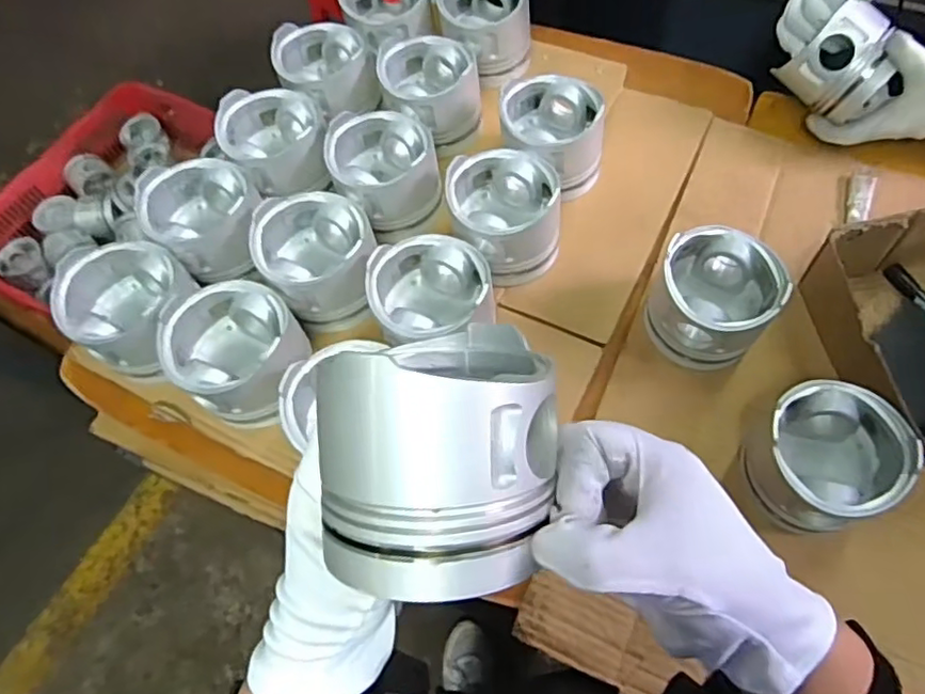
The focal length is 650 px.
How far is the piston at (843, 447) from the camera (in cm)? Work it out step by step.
Endpoints: (741, 456), (924, 456)
Actual size ≈ 14.4 cm
Apparent size = 924 - 741 = 183 px
Depth = focal length × actual size / apparent size = 650 × 14.4 / 183 = 51.1 cm
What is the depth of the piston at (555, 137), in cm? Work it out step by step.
Endpoints: (567, 76), (567, 198)
Actual size ≈ 12.8 cm
Apparent size = 198 - 76 = 122 px
Depth = focal length × actual size / apparent size = 650 × 12.8 / 122 = 68.2 cm
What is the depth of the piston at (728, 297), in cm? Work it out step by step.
Endpoints: (647, 297), (790, 297)
Actual size ≈ 12.7 cm
Apparent size = 790 - 647 = 143 px
Depth = focal length × actual size / apparent size = 650 × 12.7 / 143 = 57.7 cm
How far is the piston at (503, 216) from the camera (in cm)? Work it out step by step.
Endpoints: (503, 148), (503, 282)
Actual size ≈ 12.8 cm
Apparent size = 282 - 148 = 134 px
Depth = focal length × actual size / apparent size = 650 × 12.8 / 134 = 62.1 cm
